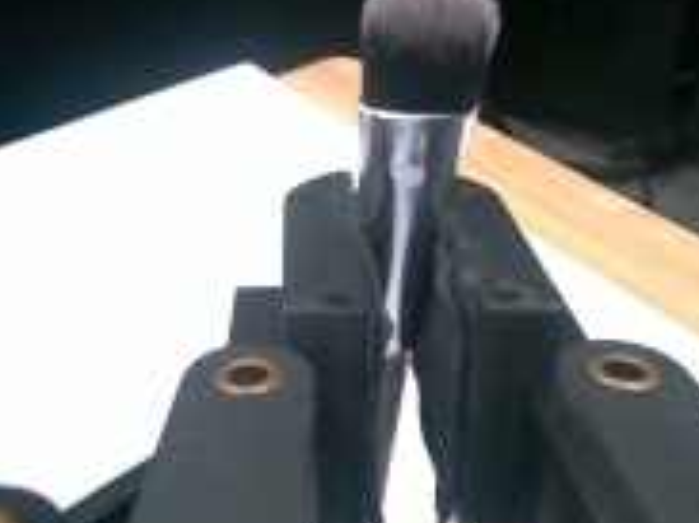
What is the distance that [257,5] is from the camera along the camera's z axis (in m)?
1.44

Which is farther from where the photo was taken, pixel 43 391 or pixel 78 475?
pixel 43 391

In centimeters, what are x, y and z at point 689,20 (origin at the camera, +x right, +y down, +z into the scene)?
(61.9, -44.0, 150.4)

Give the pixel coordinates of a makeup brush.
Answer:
[422,112]

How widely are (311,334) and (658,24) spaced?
63.31 inches

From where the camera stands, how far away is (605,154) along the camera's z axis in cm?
172.9

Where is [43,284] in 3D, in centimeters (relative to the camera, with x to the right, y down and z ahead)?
(-17.7, 1.3, 47.7)

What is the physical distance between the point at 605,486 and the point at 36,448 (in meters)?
0.37

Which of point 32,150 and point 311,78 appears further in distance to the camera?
point 311,78

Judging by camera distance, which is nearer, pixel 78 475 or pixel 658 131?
pixel 78 475

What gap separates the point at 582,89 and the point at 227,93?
1169 mm

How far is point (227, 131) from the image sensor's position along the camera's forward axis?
60.6 cm

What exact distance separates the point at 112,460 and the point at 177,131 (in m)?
0.29

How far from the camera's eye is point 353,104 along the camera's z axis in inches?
26.49

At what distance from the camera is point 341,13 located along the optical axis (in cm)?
157.9

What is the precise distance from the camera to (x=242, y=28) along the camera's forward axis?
1441 mm

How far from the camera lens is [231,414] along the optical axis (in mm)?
63

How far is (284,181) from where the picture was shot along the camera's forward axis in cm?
55.4
